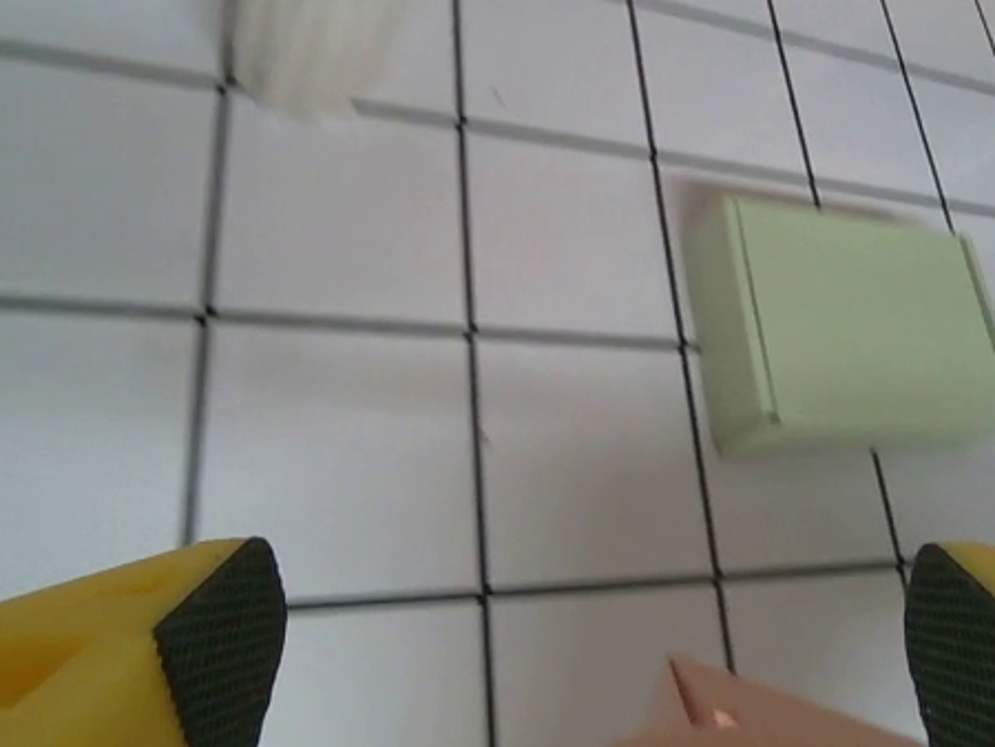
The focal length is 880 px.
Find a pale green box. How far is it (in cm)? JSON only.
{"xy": [852, 328], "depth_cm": 38.7}
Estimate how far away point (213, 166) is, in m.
0.34
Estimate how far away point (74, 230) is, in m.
0.30
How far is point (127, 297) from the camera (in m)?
0.30
